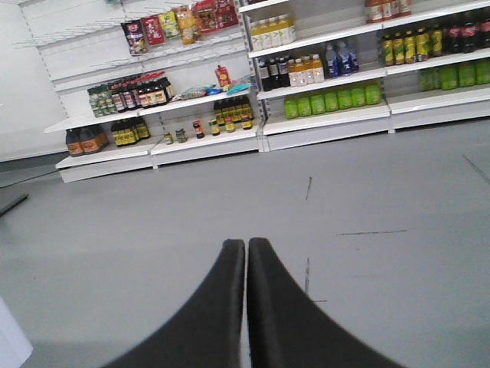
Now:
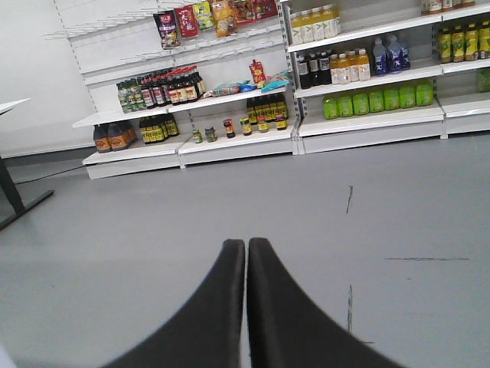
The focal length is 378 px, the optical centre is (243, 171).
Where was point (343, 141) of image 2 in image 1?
[303, 138]
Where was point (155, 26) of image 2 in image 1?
[123, 34]
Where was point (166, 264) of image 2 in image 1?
[144, 253]
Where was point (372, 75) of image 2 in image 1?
[326, 78]
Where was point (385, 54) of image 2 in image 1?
[336, 58]
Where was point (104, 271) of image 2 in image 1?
[85, 264]
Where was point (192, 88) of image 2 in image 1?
[161, 92]
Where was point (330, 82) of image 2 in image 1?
[289, 84]
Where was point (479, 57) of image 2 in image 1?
[417, 60]
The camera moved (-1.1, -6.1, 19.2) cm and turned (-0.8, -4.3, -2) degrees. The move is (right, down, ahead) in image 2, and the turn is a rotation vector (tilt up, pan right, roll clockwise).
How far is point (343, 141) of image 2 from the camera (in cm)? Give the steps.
Match in image 1: (303, 138)
Lens distortion: small
Without the rotation = (303, 138) rotated by (0.8, 4.3, 2) degrees = (334, 135)
Parallax in x = 334 - 343 = -9 px, too small to triangulate
Estimated depth ~ 250.6 cm
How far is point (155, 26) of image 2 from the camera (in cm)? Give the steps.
Match in image 1: (123, 34)
Lens distortion: small
Without the rotation = (123, 34) rotated by (0.8, 4.3, 2) degrees = (158, 27)
Parallax in x = 158 - 155 = 3 px, too small to triangulate
Estimated depth ~ 292.8 cm
